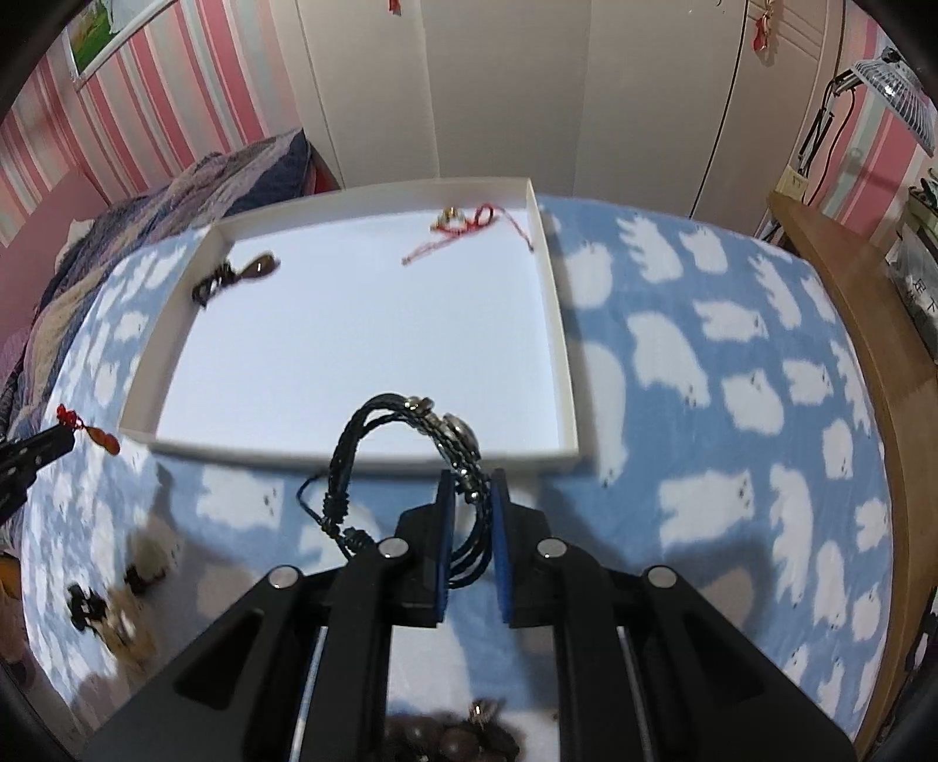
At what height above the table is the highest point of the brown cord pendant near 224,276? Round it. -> Around 2 cm.
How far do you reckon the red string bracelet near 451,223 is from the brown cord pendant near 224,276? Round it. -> Around 22 cm.
